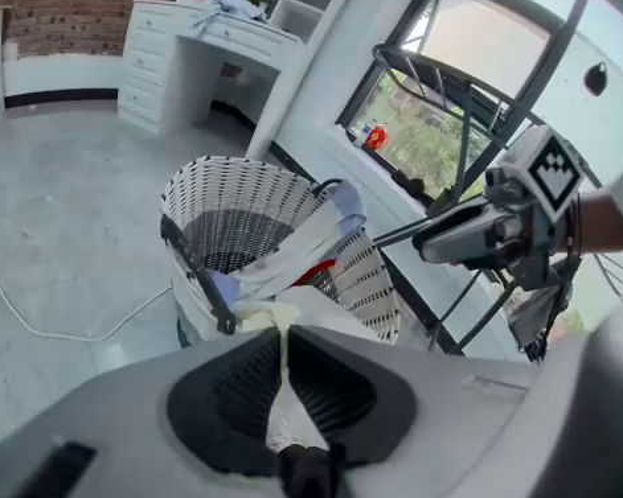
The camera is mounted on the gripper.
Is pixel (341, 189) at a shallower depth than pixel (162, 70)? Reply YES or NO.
YES
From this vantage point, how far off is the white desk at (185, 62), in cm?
68.1cm
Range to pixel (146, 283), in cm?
45.5cm
